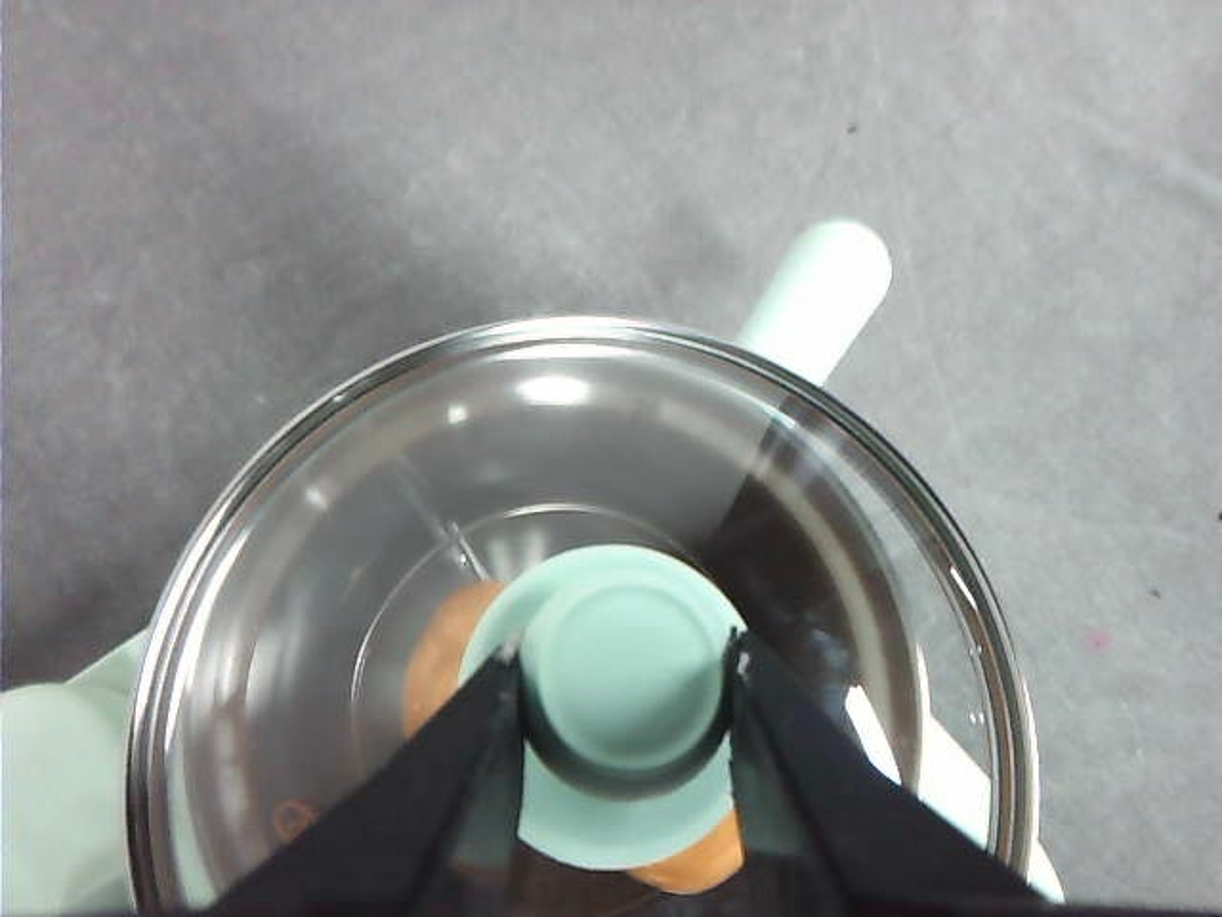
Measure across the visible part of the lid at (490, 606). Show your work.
Real size ≈ 15.2 cm
Edges: (155, 622), (984, 583)
Size in the image = √((984 − 155)² + (622 − 583)²) = 830 px
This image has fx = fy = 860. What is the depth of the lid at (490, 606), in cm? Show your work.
Depth = focal length × real size ÷ size in the image = 860 × 15.2 ÷ 830 = 15.7 cm
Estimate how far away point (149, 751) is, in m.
0.15
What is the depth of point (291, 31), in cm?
40.6
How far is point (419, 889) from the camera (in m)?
0.07
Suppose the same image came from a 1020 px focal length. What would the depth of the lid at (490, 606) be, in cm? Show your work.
Depth = focal length × real size ÷ size in the image = 1020 × 15.2 ÷ 830 = 18.7 cm
